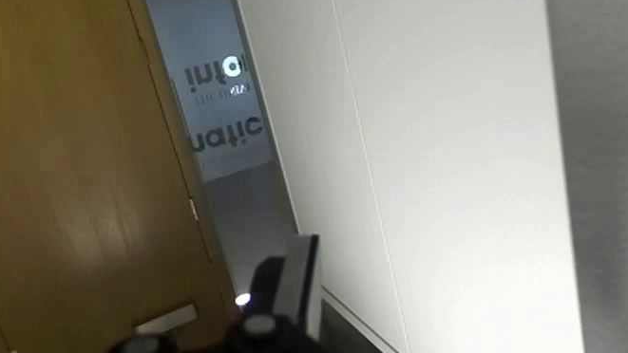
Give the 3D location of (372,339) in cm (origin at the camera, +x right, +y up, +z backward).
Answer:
(15.3, -41.7, -165.4)

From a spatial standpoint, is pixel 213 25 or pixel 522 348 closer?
pixel 522 348

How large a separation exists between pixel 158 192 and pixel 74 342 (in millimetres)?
651

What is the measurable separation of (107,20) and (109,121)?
369mm

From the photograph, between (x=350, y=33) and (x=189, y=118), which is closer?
(x=350, y=33)

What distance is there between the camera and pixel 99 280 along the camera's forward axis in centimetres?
255.7

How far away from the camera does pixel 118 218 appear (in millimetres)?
2546

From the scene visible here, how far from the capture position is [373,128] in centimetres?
123.9

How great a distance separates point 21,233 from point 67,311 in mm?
344

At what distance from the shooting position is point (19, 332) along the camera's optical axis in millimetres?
2491

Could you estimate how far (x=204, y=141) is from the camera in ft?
9.136

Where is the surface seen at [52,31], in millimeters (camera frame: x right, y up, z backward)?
(-912, 510, -2368)

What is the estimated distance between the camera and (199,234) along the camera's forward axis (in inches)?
105.04

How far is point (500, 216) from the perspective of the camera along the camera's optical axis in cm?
93.7

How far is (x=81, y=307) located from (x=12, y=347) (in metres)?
0.267

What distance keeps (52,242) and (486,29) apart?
6.809ft

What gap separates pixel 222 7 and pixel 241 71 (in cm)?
27.8

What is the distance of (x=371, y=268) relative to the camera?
1.506 m

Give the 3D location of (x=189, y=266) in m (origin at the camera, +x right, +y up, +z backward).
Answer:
(-0.496, -0.363, -2.672)

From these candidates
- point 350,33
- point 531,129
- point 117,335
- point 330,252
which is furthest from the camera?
point 117,335

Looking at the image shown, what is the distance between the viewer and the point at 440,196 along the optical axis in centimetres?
108.4

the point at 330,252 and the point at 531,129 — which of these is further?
the point at 330,252

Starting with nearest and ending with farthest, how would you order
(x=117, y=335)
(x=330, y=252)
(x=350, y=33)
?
(x=350, y=33) → (x=330, y=252) → (x=117, y=335)
